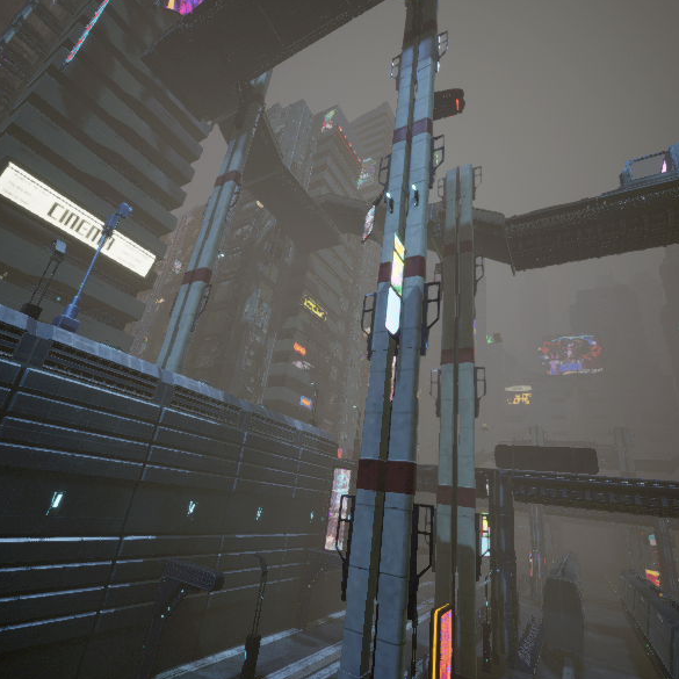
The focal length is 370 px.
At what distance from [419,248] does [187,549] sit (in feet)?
62.9

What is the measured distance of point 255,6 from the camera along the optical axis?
28.1m

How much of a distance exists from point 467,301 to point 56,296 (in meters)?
29.4

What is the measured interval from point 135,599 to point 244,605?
7.81 metres

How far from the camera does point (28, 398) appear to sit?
47.3 ft

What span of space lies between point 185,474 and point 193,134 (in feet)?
114

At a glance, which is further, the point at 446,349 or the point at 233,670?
the point at 446,349

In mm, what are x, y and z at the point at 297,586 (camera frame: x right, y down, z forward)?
(-2968, 17785, 26256)

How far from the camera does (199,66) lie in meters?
32.6

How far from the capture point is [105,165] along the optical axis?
29.7 meters

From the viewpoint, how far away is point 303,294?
47851 mm

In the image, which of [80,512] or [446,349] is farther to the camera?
[446,349]

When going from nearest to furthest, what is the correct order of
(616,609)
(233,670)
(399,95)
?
(233,670), (399,95), (616,609)

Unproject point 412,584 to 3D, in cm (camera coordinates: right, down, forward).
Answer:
(239, 797, 1180)

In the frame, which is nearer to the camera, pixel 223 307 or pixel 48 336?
pixel 48 336

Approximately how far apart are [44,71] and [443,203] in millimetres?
31538

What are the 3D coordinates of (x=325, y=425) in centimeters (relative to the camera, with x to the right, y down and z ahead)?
(-201, 1295, 5540)

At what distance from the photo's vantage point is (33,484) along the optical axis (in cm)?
1439

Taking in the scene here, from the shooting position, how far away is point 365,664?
1163 cm

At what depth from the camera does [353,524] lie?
13.4m

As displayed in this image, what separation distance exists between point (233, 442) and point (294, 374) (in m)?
21.2

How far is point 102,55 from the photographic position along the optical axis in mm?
30604

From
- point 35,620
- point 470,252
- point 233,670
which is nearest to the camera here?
point 35,620
